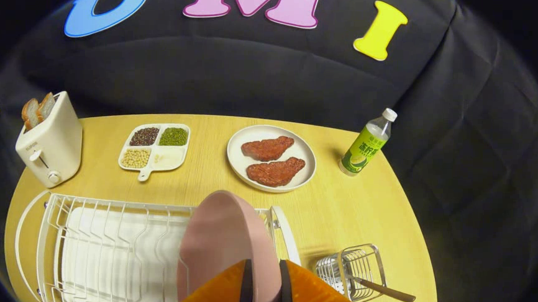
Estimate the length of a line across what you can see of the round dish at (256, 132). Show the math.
Real span ≈ 20.2 cm
Edge pixels: (227, 144), (313, 173)
Apparent span = √((313 - 227)² + (173 - 144)²) = 91 px
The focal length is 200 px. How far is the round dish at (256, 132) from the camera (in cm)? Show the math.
Depth = focal length × real span / apparent span = 200 × 20.2 / 91 = 44.4 cm
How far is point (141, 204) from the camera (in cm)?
24.0
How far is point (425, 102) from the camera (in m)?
0.61
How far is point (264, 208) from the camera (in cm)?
37.7
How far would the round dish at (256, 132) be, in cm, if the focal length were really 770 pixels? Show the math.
Depth = focal length × real span / apparent span = 770 × 20.2 / 91 = 170.9 cm
